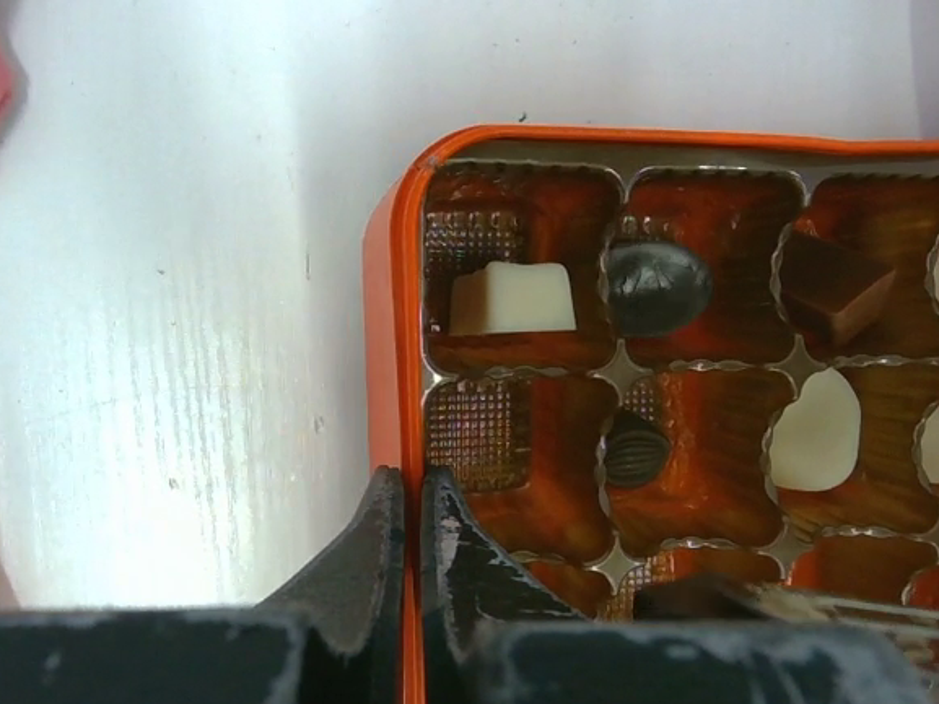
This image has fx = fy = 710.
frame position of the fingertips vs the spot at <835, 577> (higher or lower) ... higher
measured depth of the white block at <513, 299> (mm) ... 168
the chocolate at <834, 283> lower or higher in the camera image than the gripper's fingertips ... higher
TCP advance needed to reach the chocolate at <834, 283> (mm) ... 51
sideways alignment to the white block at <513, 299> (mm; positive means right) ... 23
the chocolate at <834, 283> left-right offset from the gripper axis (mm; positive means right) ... 105
